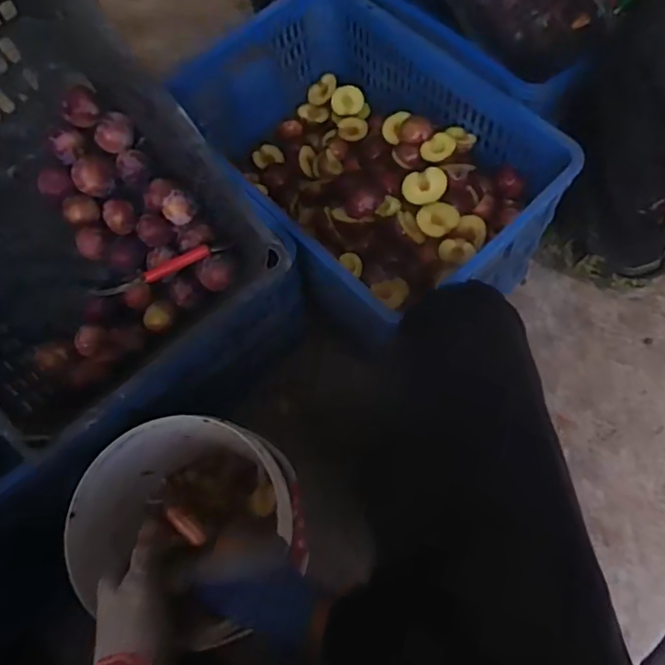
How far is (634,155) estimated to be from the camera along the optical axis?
790mm

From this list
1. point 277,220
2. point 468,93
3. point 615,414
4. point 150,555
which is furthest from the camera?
point 615,414

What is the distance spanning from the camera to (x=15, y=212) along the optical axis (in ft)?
2.687

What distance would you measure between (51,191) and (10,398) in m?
0.312

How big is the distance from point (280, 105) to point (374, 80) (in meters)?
0.173

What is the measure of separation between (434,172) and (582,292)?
0.391 m

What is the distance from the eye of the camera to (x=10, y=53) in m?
0.793

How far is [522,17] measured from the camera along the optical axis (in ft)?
3.012

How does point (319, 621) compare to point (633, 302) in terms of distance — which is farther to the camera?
point (633, 302)

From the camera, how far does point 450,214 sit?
87.3 cm

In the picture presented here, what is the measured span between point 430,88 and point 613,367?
0.546 meters

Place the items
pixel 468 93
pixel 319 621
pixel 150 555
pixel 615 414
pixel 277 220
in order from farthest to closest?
pixel 615 414, pixel 468 93, pixel 277 220, pixel 150 555, pixel 319 621

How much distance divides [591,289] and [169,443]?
758 mm

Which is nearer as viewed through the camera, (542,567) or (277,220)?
(542,567)

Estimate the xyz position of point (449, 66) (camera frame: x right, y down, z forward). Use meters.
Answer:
(0.173, -0.390, 0.881)

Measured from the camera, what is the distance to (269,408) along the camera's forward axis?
952 millimetres

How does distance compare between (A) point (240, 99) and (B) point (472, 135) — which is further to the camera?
(A) point (240, 99)

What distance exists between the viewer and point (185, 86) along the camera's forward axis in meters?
0.949

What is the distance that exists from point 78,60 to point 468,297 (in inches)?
25.47

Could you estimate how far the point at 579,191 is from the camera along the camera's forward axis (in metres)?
0.898

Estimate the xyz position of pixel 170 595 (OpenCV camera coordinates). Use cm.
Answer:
(-14.8, 23.9, 54.3)

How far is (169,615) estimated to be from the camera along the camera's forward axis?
542 mm

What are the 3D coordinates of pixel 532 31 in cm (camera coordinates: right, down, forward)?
(30.4, -45.7, 91.2)
